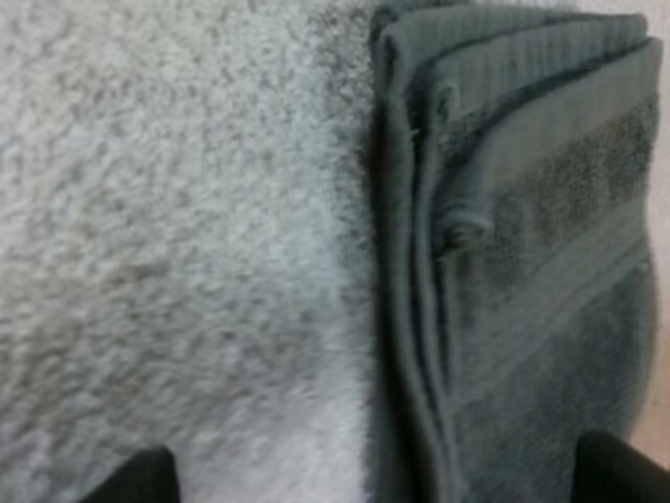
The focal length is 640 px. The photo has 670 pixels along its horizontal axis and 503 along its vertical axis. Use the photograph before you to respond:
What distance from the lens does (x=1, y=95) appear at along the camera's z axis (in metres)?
0.079

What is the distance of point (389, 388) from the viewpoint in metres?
0.117

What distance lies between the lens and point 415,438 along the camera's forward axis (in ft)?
0.408

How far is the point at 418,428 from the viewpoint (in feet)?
0.405

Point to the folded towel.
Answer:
(523, 263)

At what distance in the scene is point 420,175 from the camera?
0.115 m
